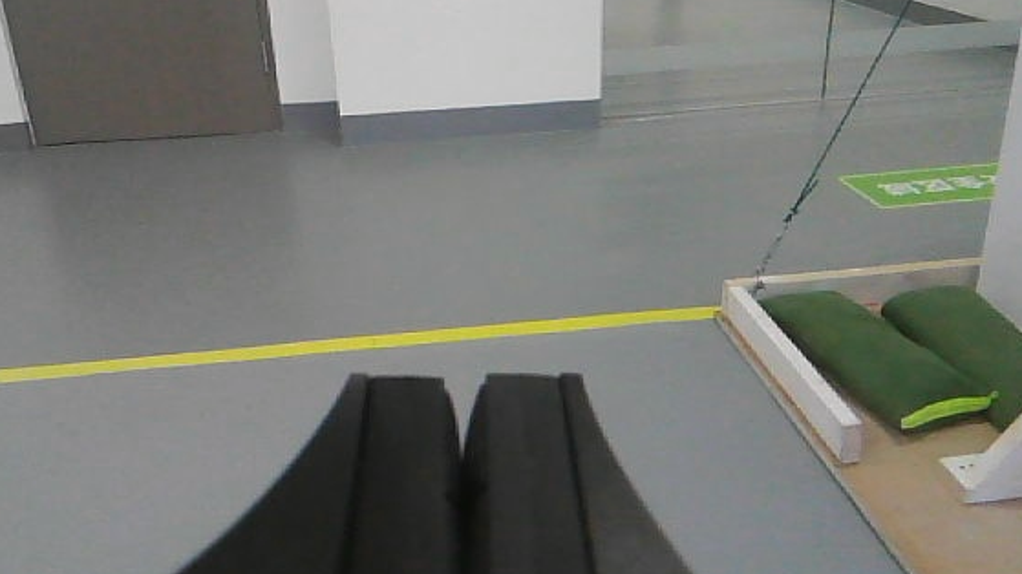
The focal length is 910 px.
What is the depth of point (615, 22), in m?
3.223
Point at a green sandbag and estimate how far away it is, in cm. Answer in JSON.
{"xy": [898, 379], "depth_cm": 153.6}
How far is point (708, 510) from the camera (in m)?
1.398
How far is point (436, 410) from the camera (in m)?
0.121
